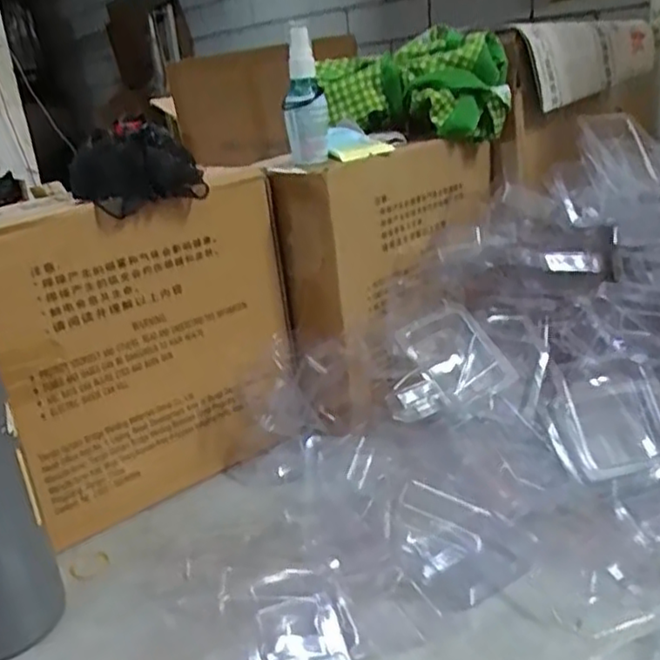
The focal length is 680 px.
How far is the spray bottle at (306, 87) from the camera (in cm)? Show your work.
Edge pixels: (292, 26), (314, 165)
Real size ~ 12.7 cm
Apparent size = sqrt((314 - 292)**2 + (165 - 26)**2) = 141 px
Distance from the camera = focal length * real size / apparent size = 680 * 12.7 / 141 = 61.2 cm
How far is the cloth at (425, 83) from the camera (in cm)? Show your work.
Edge pixels: (316, 75), (510, 89)
Real size ~ 20.9 cm
Apparent size = sqrt((510 - 316)**2 + (89 - 75)**2) = 195 px
Distance from the camera = focal length * real size / apparent size = 680 * 20.9 / 195 = 72.9 cm
